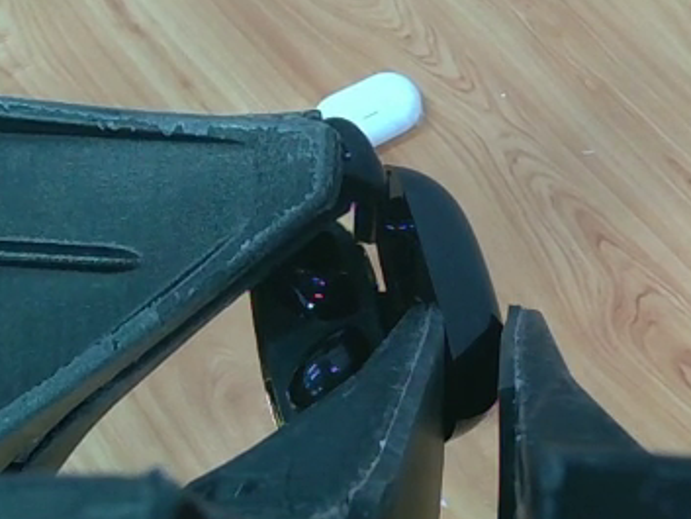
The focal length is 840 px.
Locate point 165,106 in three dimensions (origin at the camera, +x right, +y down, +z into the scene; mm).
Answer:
(-108, -95, 545)

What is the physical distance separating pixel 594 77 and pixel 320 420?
0.464 metres

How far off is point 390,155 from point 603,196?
131 millimetres

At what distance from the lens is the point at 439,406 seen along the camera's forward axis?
12.9 centimetres

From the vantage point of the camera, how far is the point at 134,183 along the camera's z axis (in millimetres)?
145

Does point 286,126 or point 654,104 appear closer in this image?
point 286,126

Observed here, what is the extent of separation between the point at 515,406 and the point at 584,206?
0.407 meters

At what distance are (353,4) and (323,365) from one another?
17.39 inches

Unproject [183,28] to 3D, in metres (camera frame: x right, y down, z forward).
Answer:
(-0.102, -0.150, 0.564)

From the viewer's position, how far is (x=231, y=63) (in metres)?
0.549

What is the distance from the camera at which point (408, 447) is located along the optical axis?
0.097m

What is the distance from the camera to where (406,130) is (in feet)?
1.675

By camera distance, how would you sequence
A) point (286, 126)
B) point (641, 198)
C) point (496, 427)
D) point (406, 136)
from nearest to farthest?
point (286, 126) < point (496, 427) < point (641, 198) < point (406, 136)

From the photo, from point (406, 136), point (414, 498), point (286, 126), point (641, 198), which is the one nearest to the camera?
point (414, 498)

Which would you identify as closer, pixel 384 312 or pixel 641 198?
pixel 384 312

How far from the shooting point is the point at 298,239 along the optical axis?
14.3 centimetres

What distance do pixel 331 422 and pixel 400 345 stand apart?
29 mm

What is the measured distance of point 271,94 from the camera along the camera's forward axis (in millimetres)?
538

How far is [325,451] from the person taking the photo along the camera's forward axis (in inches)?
3.40

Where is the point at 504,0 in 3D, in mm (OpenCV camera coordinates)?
(105, -171, 539)

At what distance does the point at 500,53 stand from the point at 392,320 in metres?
0.411

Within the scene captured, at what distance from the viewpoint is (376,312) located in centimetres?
15.4

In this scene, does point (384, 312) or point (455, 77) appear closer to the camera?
point (384, 312)
